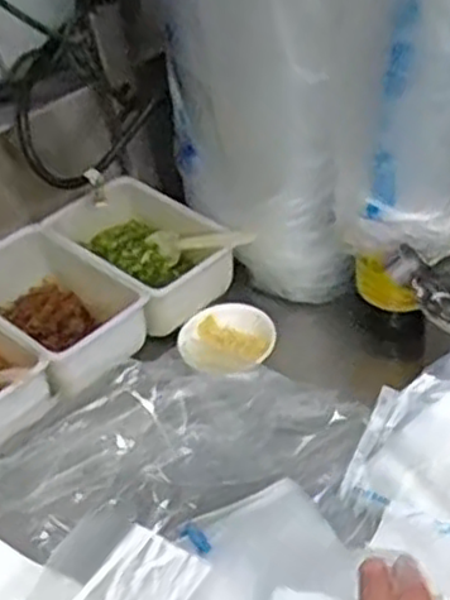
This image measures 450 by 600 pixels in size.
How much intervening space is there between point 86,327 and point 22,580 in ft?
0.81

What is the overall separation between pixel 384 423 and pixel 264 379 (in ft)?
0.30

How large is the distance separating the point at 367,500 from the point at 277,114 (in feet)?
0.88

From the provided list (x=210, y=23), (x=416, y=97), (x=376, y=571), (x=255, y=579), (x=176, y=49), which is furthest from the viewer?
(x=176, y=49)

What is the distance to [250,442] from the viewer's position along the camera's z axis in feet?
1.90

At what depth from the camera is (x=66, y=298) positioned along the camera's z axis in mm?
690

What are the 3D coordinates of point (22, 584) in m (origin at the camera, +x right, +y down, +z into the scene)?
(-0.121, 0.170, 0.489)

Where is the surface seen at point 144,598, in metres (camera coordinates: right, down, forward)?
(-0.048, 0.176, 0.476)

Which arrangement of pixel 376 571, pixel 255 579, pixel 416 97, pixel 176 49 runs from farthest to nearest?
1. pixel 176 49
2. pixel 416 97
3. pixel 255 579
4. pixel 376 571

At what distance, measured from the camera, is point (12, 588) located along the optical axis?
48.9 centimetres

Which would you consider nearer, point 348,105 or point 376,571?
point 376,571

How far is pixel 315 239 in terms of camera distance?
63.5cm

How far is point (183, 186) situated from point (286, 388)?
0.22m

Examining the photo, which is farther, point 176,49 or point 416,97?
point 176,49

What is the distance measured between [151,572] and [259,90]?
12.81 inches

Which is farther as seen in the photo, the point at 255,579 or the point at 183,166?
the point at 183,166

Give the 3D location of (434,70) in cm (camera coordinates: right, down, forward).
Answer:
(12.1, -13.0, 48.7)

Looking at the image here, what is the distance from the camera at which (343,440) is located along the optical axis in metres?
0.56

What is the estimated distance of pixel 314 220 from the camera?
0.62 metres

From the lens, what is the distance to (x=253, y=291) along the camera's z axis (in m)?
0.71

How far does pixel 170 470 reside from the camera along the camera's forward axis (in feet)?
1.90

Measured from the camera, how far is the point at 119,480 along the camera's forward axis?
1.908 feet

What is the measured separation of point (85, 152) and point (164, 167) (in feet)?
0.23
